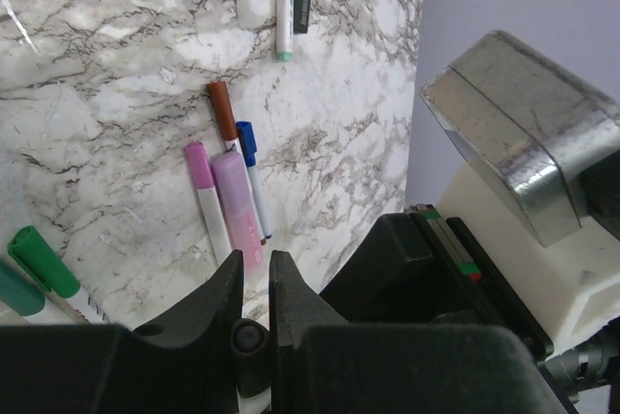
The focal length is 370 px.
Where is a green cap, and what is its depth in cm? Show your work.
Position in the image: (33, 254)
Edge pixels: (16, 234), (67, 296)
Size in pixels = √((67 - 16)² + (296 - 234)²) = 80 px
Actual size ≈ 4.0 cm
Distance from the camera = focal length · actual size / size in pixels = 370 · 4.0 / 80 = 18.5 cm
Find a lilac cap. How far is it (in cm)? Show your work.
Position in the image: (198, 161)
Edge pixels: (192, 142), (205, 188)
Size in pixels = √((205 - 192)² + (188 - 142)²) = 48 px
Actual size ≈ 3.1 cm
Distance from the camera = focal length · actual size / size in pixels = 370 · 3.1 / 48 = 23.9 cm
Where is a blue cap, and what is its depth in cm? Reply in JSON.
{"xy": [246, 135], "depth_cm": 27.1}
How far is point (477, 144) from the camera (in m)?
0.08
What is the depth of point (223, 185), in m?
0.26
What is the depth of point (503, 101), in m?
0.08
